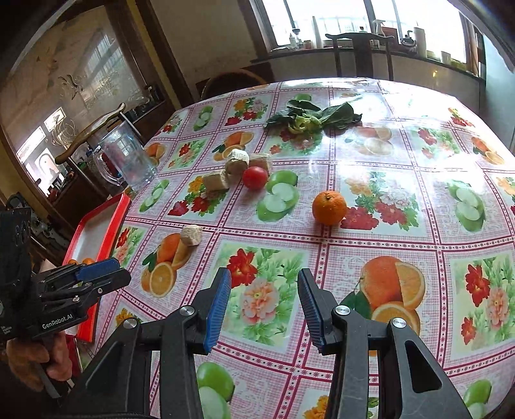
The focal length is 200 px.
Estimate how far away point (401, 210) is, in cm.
17.7
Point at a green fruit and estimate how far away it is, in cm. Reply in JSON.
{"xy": [213, 375], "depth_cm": 12.9}
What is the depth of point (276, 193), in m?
0.25
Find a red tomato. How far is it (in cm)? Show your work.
Pixel: (254, 178)
Edges: (242, 175), (267, 180)
Size in pixels = sqrt((267 - 242)**2 + (180 - 175)**2) = 25 px
Physical size ~ 3.3 cm
Depth = focal length * physical size / size in pixels = 200 * 3.3 / 25 = 26.4 cm
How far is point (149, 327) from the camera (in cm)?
6.6
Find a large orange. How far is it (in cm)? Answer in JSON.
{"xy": [379, 284], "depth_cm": 14.3}
